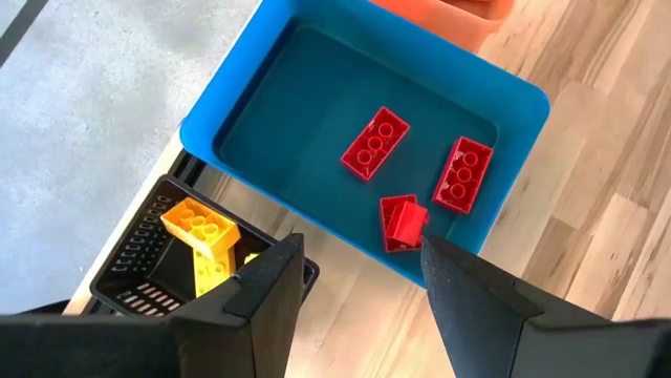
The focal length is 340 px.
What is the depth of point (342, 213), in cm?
32.9
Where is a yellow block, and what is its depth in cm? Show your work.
Location: (211, 271)
Opposite edges: (194, 273), (229, 271)
Size in pixels = sqrt((229 - 194)^2 + (273 - 271)^2) = 35 px
True size: about 3.2 cm
Distance from the camera = focal length * true size / size in pixels = 340 * 3.2 / 35 = 31.1 cm
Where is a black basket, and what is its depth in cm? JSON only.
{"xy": [143, 281], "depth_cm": 31.2}
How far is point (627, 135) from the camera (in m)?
0.336
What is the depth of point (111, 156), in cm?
123.5
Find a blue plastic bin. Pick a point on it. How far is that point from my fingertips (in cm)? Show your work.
Where the fingertips would meet: at (369, 251), depth: about 11.0 cm
Blue plastic bin: at (329, 59), depth: about 35.0 cm
Ahead = object depth - fingertip depth = 35.0 - 11.0 = 24.0 cm
Right of the fingertips: about -1.8 cm
Down from the fingertips: about -15.6 cm
Distance = sqrt(ahead^2 + right^2 + down^2) = sqrt(24.0^2 + (-1.8)^2 + (-15.6)^2) = 28.7 cm
